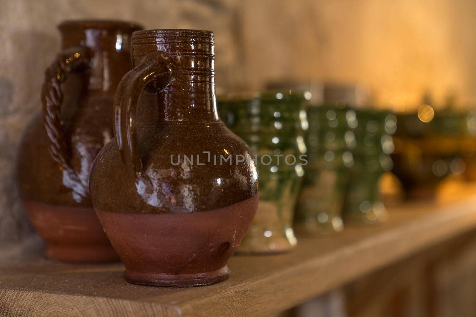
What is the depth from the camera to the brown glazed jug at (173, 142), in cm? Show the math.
Opposite edges: (174, 28), (173, 286)
Physical size across the line of sight: about 21.8 cm
Size in pixels = sqrt((174 - 173)^2 + (286 - 28)^2) = 258 px
Focal length: about 560 px
Depth = focal length * physical size / size in pixels = 560 * 21.8 / 258 = 47.3 cm
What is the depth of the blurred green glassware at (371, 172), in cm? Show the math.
Opposite edges: (377, 109), (362, 223)
Physical size across the line of sight: about 19.0 cm
Size in pixels = sqrt((377 - 362)^2 + (223 - 109)^2) = 115 px
Depth = focal length * physical size / size in pixels = 560 * 19.0 / 115 = 92.5 cm
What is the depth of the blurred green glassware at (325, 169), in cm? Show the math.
Opposite edges: (334, 105), (317, 233)
Physical size across the line of sight: about 18.8 cm
Size in pixels = sqrt((334 - 317)^2 + (233 - 105)^2) = 129 px
Depth = focal length * physical size / size in pixels = 560 * 18.8 / 129 = 81.6 cm
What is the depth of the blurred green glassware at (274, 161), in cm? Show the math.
Opposite edges: (263, 92), (263, 254)
Physical size across the line of sight: about 19.3 cm
Size in pixels = 254 - 92 = 162 px
Depth = focal length * physical size / size in pixels = 560 * 19.3 / 162 = 66.7 cm
